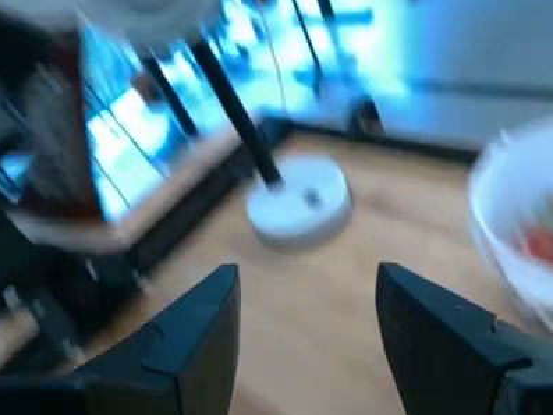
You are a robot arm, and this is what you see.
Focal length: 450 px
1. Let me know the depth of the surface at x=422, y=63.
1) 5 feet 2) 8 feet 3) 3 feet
2) 8 feet
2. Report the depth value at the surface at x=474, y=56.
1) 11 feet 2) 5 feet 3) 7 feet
3) 7 feet
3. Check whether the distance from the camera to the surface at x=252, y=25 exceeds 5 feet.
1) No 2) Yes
2) Yes
